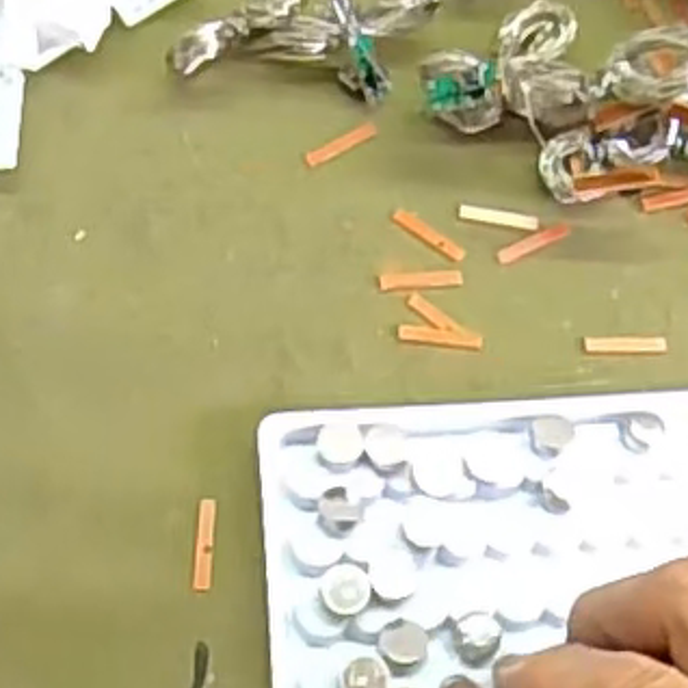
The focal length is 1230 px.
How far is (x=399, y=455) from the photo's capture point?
298 millimetres

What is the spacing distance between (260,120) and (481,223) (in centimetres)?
6.7

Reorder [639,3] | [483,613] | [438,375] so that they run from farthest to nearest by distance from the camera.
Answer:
[639,3]
[438,375]
[483,613]

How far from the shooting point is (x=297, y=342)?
314 mm

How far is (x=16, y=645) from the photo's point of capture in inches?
10.98

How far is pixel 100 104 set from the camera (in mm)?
333

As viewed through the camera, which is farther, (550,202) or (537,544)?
(550,202)

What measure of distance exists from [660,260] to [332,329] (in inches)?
3.65

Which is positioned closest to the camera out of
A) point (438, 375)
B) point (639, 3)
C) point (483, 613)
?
point (483, 613)

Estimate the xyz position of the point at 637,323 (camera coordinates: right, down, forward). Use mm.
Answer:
(78, -6, 326)

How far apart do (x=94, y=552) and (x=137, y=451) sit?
0.03 meters

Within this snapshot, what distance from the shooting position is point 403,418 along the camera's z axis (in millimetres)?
302

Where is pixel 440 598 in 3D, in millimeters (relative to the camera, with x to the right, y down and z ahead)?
(22, 59, 290)

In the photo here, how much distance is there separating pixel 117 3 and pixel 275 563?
0.16 meters

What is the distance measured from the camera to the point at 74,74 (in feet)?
1.10

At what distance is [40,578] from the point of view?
28.4 cm

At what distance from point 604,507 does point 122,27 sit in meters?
0.19

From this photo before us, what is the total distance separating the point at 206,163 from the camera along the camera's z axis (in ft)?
1.08

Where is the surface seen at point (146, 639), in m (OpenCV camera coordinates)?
(-0.045, 0.068, 0.284)

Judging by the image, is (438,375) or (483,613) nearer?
(483,613)

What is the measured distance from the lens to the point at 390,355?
0.32m

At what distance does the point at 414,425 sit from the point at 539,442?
3.1 cm

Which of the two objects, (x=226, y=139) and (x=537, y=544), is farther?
(x=226, y=139)
